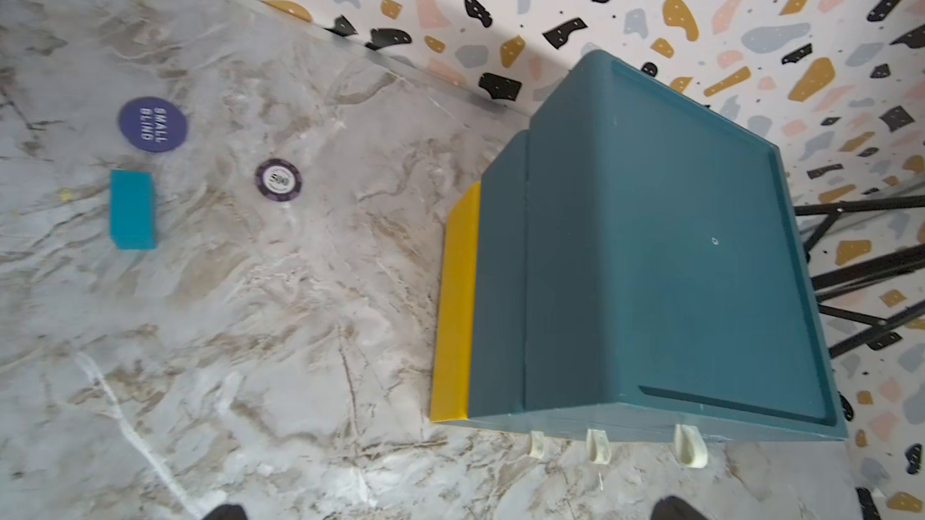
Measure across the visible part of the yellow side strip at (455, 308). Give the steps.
Real span ≈ 18.9 cm
Edge pixels: (448, 420), (462, 198)
Span in pixels = √((462 - 448)² + (420 - 198)²) = 222 px
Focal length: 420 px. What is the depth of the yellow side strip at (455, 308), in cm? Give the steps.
Distance from the camera = focal length × real span / span in pixels = 420 × 18.9 / 222 = 35.8 cm
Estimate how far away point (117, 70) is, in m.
0.350
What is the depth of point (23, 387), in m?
0.269
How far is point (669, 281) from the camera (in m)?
0.221
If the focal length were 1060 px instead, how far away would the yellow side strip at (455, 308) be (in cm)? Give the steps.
Distance from the camera = focal length × real span / span in pixels = 1060 × 18.9 / 222 = 90.2 cm
